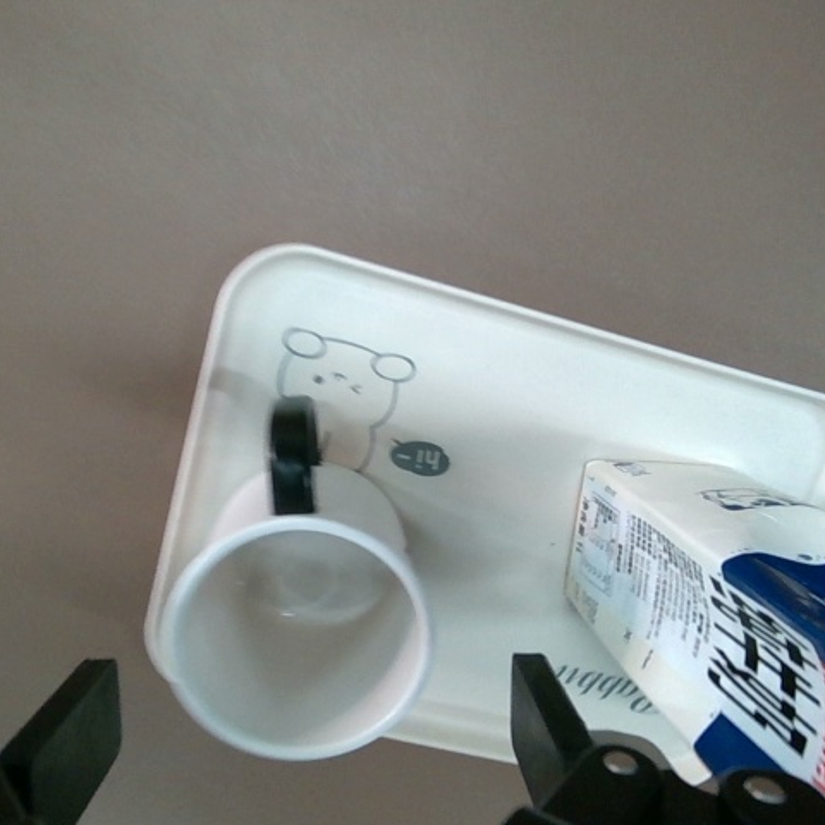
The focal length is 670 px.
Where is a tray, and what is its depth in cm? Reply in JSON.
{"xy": [471, 403], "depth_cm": 30.3}
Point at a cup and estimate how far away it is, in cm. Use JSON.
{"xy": [299, 628], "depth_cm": 31.3}
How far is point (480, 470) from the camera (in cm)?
31.0
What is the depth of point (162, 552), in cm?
31.0
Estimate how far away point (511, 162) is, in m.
0.28
